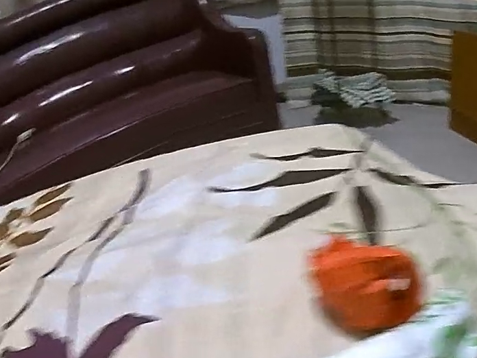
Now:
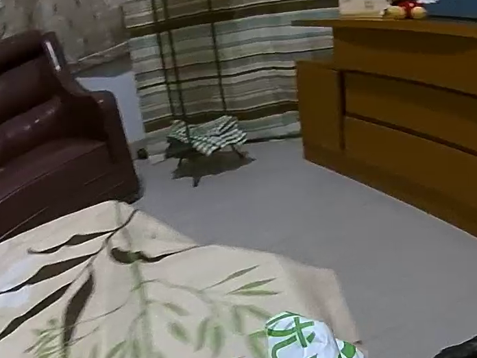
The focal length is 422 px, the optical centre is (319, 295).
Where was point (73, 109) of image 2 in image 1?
[215, 44]
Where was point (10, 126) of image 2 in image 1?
[148, 52]
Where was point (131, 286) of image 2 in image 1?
[427, 205]
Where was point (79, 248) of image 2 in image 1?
[325, 161]
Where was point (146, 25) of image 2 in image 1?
out of view
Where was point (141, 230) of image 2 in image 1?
[386, 157]
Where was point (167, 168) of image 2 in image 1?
[309, 114]
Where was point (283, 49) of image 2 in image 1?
[435, 16]
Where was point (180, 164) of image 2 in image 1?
[322, 112]
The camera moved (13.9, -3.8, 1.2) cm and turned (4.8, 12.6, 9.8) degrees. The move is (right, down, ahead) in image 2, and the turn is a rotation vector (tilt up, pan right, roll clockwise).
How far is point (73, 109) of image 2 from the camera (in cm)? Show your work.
Same point in image 1: (215, 44)
Lens distortion: too large to triangulate
Estimated depth: about 159.7 cm
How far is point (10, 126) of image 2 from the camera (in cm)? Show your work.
Same point in image 1: (148, 52)
Lens distortion: too large to triangulate
Estimated depth: about 152.2 cm
